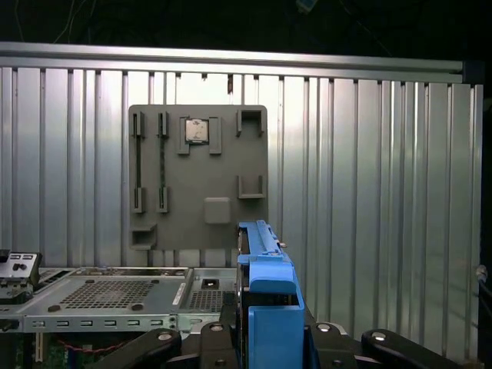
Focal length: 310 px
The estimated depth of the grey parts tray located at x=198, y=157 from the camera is 45.3 centimeters.
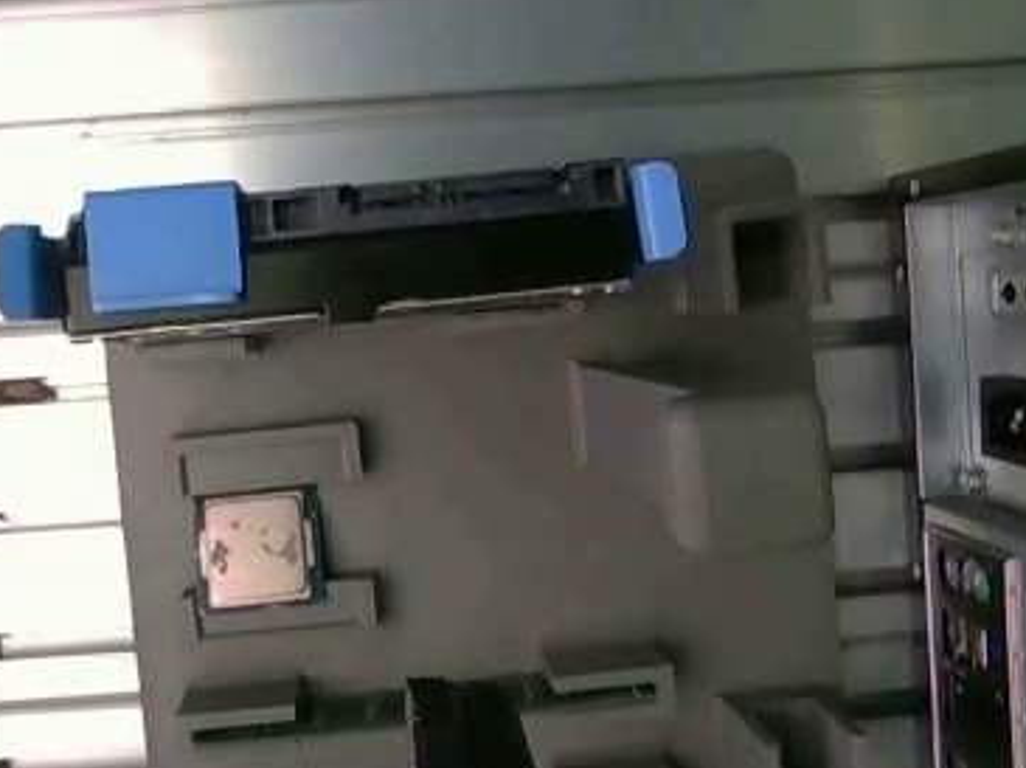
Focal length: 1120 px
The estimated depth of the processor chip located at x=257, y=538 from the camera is 33.3 centimeters.
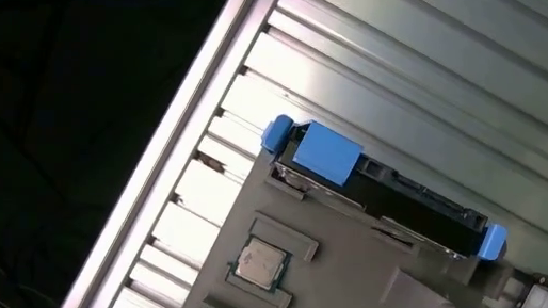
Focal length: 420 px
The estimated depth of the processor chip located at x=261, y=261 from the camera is 33.2 centimeters.
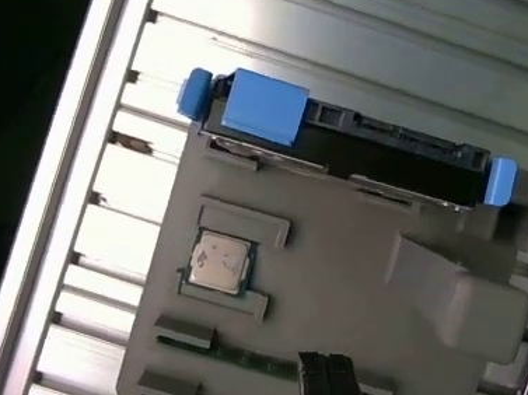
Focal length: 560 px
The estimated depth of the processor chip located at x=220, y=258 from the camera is 33.2 centimeters.
